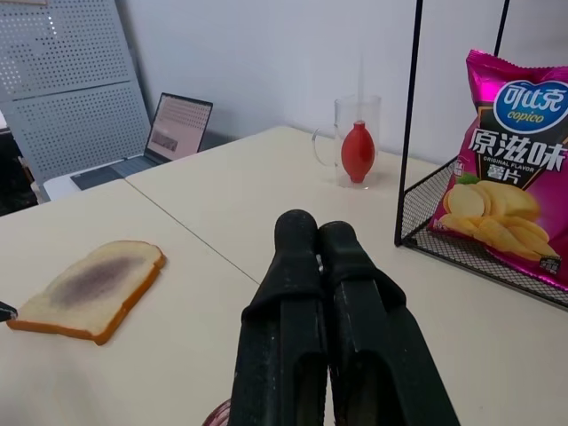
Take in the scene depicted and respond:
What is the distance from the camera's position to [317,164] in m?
0.61

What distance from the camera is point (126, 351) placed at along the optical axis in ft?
0.96

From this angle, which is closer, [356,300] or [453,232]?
[356,300]

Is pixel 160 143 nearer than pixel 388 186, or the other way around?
pixel 388 186

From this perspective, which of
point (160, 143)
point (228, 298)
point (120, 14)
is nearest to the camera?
point (228, 298)

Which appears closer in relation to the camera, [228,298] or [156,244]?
[228,298]

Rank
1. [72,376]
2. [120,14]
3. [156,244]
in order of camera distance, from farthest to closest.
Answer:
1. [120,14]
2. [156,244]
3. [72,376]

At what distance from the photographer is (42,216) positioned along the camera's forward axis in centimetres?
52.9

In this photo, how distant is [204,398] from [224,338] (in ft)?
0.18

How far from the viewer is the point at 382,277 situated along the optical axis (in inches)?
2.90

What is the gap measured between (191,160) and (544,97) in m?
0.57

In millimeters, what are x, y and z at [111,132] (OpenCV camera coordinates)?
(-679, -331, 1401)

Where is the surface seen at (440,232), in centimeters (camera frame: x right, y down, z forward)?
(17.6, 2.0, 38.2)

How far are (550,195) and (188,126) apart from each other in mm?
912

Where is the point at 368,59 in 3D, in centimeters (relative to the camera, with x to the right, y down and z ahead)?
(15.2, -26.6, 59.4)

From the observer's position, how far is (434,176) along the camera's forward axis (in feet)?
1.29

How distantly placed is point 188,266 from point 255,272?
7.8 centimetres

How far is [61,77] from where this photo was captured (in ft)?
4.06

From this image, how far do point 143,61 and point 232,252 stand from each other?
121.1cm

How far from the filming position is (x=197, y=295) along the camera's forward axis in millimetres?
345

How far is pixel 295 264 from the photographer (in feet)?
0.24

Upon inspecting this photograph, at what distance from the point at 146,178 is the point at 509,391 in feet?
1.93

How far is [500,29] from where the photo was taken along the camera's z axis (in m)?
0.39
